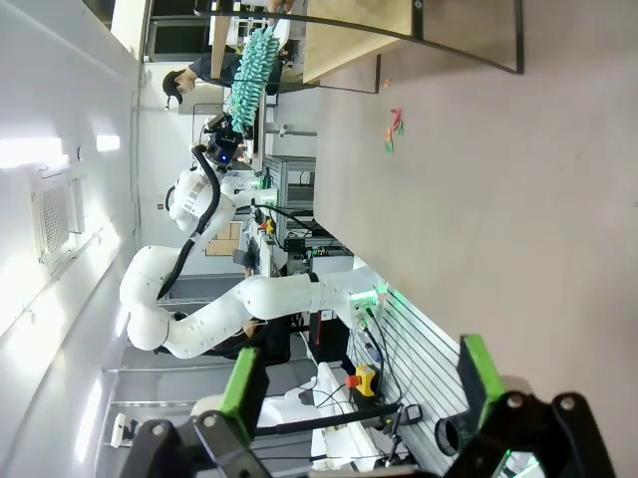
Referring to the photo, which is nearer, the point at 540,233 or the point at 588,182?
the point at 588,182

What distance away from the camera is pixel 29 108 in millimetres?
1892

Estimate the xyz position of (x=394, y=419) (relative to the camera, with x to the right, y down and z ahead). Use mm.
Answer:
(218, 452, 870)

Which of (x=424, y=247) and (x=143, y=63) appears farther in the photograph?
(x=143, y=63)

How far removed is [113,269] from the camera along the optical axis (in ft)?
13.766

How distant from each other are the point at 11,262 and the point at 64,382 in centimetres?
124.2

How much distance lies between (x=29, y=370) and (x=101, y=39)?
335.7cm

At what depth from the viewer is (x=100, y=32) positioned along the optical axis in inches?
114.66

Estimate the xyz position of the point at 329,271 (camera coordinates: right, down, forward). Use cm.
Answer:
(12.2, 15.6, 248.2)

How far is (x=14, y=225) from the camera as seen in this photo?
6.037 feet

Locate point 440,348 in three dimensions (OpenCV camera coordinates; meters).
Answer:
(0.280, 0.217, 0.737)

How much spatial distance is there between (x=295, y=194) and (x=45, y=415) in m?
2.533

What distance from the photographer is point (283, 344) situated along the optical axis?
3.012 m

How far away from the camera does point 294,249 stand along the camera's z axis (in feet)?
8.244

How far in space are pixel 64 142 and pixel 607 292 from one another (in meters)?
3.554

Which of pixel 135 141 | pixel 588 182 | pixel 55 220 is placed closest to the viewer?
pixel 588 182

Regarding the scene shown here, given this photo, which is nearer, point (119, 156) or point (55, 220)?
point (55, 220)

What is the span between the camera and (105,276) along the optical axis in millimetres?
3846

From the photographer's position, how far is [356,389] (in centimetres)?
105.8

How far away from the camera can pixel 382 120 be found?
681 millimetres

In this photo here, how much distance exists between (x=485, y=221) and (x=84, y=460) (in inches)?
138.36

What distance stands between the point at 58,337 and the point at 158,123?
153.71 inches

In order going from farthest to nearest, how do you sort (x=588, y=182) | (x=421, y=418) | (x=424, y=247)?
(x=421, y=418), (x=424, y=247), (x=588, y=182)
